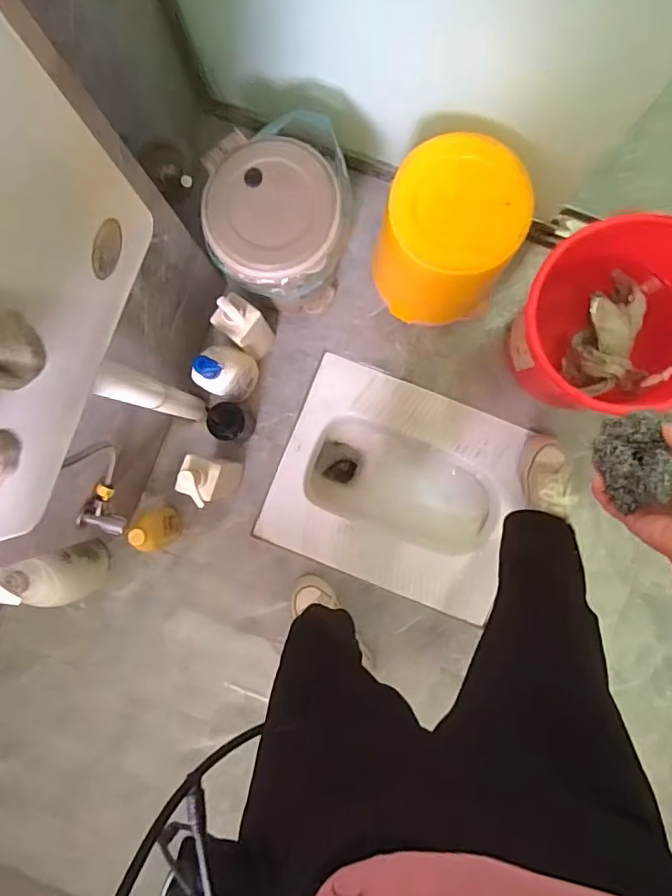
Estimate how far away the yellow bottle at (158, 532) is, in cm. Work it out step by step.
Edge pixels: (127, 530), (182, 530)
Real size ≈ 10.7 cm
Size in the image = 182 - 127 = 55 px
Focal length ≈ 560 px
Depth = focal length * real size / size in the image = 560 * 10.7 / 55 = 108.9 cm
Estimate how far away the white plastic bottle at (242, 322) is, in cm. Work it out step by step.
Edge pixels: (216, 301), (272, 347)
Real size ≈ 13.4 cm
Size in the image = sqrt((272 - 216)^2 + (347 - 301)^2) = 72 px
Depth = focal length * real size / size in the image = 560 * 13.4 / 72 = 104.2 cm
